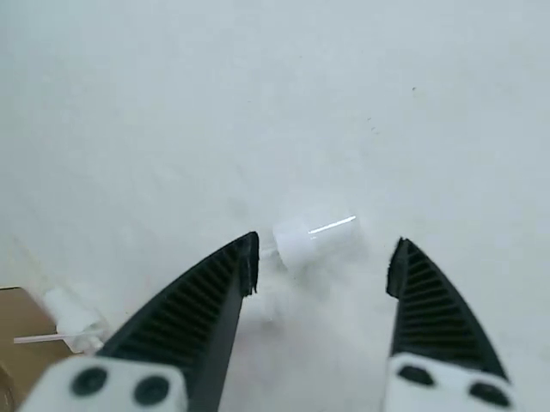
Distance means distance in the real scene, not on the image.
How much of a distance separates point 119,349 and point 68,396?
1.5cm

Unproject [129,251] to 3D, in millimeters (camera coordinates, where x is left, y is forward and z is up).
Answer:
(98, 247, -29)

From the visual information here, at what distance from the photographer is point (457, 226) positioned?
0.636 feet

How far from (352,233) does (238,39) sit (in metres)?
0.139

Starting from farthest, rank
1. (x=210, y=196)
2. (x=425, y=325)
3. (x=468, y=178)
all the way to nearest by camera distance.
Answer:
(x=210, y=196)
(x=468, y=178)
(x=425, y=325)

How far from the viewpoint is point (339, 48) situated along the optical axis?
0.221 metres

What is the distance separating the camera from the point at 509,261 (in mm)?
186

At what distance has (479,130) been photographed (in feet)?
0.640

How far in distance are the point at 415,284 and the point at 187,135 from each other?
0.180m

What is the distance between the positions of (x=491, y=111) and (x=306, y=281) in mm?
128

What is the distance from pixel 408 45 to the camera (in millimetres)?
209

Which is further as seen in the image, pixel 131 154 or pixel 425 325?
pixel 131 154

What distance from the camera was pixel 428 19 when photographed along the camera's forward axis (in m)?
0.208

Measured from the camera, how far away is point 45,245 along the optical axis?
26.7 centimetres

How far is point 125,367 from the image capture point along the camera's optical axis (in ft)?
0.248

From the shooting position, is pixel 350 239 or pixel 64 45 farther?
pixel 64 45

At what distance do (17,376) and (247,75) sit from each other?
0.691ft

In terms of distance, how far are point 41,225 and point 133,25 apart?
0.497 ft

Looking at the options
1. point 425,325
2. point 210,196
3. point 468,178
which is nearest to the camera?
point 425,325

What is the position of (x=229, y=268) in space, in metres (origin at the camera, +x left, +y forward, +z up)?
(0.017, 0.119, -0.019)

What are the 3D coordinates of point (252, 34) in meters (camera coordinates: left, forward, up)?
(0.019, 0.238, 0.105)

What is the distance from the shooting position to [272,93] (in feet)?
0.754
